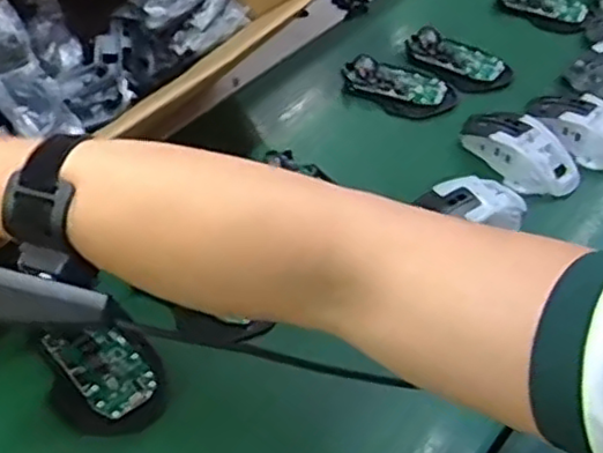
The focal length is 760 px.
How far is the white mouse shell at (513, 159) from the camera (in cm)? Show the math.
Edges: (475, 114), (567, 195)
Real size ≈ 11.1 cm
Size in the image = sqrt((567 - 475)^2 + (195 - 114)^2) = 123 px
Distance = focal length * real size / size in the image = 760 * 11.1 / 123 = 68.6 cm
